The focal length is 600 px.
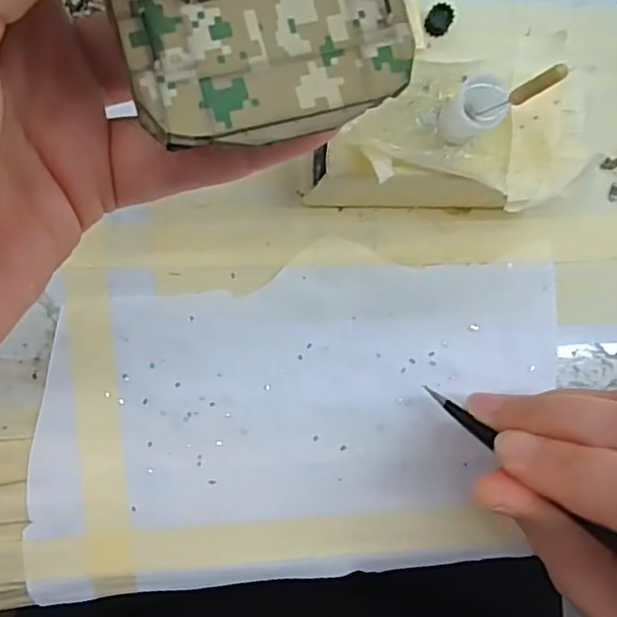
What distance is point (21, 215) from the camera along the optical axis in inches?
4.97

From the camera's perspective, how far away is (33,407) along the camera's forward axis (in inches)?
7.59

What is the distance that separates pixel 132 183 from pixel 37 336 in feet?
0.284

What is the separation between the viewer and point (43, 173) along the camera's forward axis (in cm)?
13.1

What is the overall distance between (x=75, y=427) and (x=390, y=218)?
0.431 ft

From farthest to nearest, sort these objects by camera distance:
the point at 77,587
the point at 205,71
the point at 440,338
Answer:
the point at 440,338 > the point at 77,587 > the point at 205,71

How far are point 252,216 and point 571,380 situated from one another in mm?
130

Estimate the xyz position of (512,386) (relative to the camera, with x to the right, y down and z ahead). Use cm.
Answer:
(7.2, 3.0, 22.6)

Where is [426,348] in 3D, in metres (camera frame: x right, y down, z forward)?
(0.041, 0.016, 0.222)

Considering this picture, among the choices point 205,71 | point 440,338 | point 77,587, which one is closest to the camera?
point 205,71

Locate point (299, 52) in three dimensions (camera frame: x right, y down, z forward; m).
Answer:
(-0.003, -0.042, 0.113)

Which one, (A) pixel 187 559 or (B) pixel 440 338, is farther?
(B) pixel 440 338

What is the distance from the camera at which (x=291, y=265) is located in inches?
8.47

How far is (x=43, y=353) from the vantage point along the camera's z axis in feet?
0.644

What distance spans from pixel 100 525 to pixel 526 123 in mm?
185

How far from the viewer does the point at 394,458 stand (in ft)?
0.700

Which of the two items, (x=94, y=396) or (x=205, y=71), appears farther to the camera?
(x=94, y=396)

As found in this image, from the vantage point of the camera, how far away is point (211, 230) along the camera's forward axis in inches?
8.32

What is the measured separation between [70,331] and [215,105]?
119 millimetres

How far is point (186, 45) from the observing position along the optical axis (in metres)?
0.108

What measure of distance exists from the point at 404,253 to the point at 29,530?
16.1 cm

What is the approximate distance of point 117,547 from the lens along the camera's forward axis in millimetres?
190

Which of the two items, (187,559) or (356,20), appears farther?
(187,559)
